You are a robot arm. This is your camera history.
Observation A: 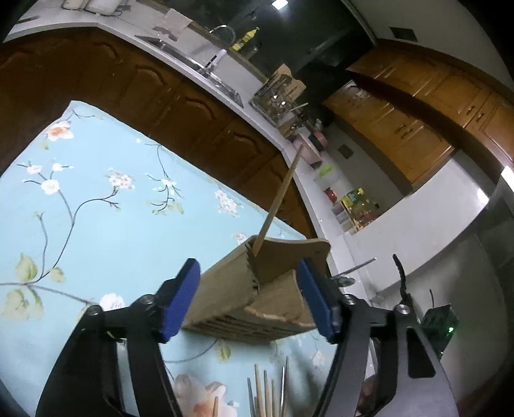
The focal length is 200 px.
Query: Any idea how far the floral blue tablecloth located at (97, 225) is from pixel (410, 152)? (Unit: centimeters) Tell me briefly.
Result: About 125.1 centimeters.
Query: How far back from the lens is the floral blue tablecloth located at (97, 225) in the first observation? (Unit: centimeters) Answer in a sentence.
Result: It's roughly 20.1 centimeters from the lens.
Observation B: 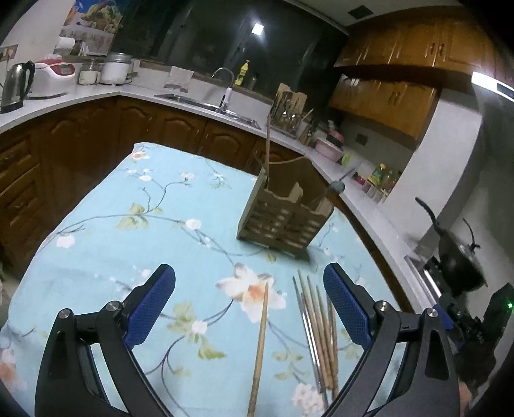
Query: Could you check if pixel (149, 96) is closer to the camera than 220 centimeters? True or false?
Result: true
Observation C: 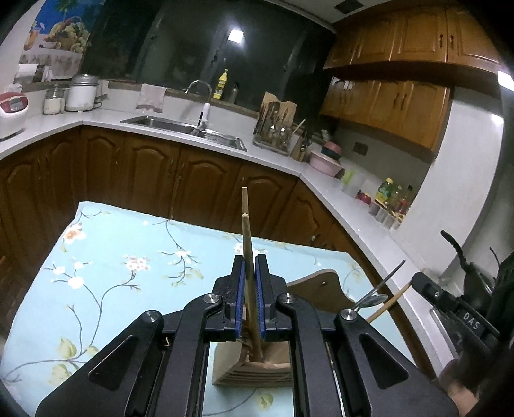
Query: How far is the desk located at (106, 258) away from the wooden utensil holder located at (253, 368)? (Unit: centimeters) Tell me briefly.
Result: Somewhere around 30.2 centimeters.
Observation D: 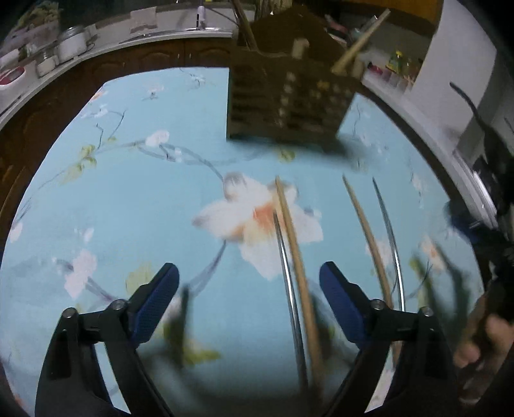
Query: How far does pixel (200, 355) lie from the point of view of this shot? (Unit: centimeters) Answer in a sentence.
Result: It's 10.6 centimeters away.
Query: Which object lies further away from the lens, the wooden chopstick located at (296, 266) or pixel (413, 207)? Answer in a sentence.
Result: Pixel (413, 207) is the farther one.
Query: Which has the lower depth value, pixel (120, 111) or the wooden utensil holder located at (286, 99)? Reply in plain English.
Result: The wooden utensil holder located at (286, 99), by the look of it.
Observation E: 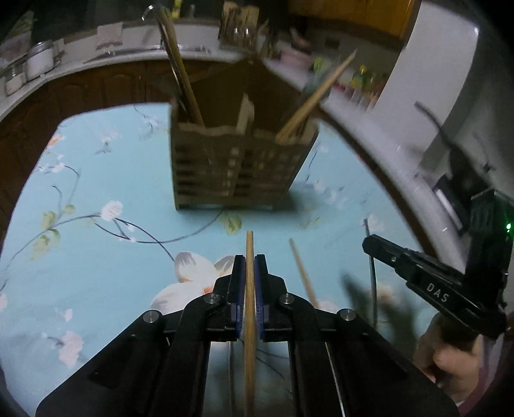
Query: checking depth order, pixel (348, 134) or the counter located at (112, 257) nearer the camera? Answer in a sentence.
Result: The counter located at (112, 257) is closer to the camera.
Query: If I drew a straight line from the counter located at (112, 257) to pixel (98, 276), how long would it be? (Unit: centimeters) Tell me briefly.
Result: approx 2.8 centimeters
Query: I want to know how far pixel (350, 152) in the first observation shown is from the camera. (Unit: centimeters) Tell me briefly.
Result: About 145.2 centimeters.
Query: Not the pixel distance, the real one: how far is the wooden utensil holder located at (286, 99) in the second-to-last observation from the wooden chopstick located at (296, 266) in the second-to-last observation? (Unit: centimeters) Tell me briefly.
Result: 17.3 centimeters
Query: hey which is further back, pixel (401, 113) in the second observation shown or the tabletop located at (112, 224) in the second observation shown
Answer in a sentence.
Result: The more distant is pixel (401, 113) in the second observation shown.
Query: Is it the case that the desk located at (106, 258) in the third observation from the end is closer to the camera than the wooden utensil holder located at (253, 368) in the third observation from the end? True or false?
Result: false
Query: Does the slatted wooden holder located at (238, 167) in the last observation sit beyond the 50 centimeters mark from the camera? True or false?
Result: false
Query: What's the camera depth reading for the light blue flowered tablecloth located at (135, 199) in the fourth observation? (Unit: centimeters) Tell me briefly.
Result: Approximately 16.8 centimeters.
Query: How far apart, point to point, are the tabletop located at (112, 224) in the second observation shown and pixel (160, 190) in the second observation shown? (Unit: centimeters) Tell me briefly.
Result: Around 15.0 centimeters.
